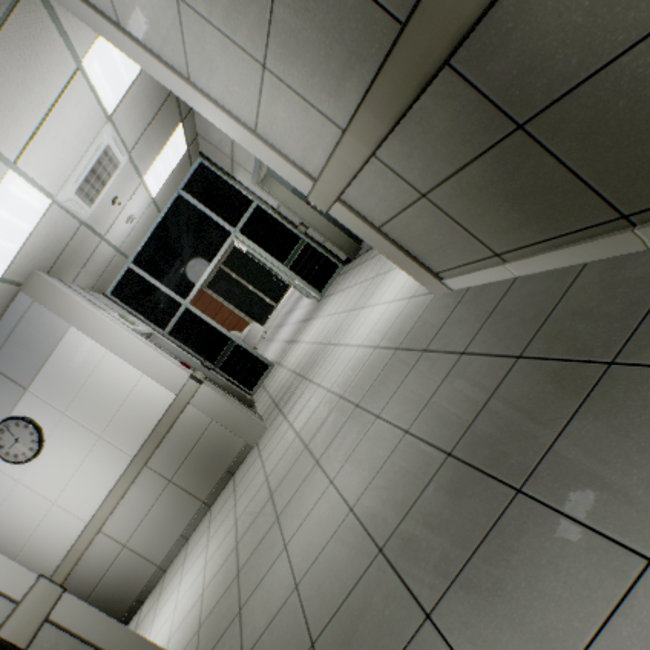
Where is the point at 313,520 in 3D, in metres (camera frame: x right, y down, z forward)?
(-0.08, 1.18, 2.82)

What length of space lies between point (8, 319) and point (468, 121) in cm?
548

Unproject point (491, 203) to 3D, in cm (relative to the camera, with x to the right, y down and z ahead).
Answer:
(71, -50, 231)

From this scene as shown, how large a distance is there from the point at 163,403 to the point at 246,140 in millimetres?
3545

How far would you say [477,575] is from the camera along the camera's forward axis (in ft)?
4.82

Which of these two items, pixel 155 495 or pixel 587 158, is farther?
pixel 155 495

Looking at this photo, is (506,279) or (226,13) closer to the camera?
(226,13)

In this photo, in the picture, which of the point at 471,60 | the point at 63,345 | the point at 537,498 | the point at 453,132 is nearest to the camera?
the point at 537,498

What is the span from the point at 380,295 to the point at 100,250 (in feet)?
14.5

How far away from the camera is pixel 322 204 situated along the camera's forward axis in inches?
135

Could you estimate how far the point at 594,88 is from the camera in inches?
60.2

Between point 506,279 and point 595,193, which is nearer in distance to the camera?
point 595,193

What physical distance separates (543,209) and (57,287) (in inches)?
206

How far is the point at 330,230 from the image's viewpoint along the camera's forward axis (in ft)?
28.5

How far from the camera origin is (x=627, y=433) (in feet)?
4.61

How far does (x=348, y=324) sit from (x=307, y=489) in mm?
2729

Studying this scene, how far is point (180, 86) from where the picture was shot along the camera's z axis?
10.5ft

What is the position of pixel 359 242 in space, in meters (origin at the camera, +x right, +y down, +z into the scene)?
(0.58, -1.44, 9.54)

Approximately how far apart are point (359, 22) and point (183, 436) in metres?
4.96

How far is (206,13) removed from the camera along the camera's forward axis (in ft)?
7.82

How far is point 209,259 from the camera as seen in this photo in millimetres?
9143

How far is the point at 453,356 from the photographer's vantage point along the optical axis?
271cm

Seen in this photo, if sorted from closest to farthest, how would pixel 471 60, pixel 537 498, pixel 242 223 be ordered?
pixel 537 498
pixel 471 60
pixel 242 223
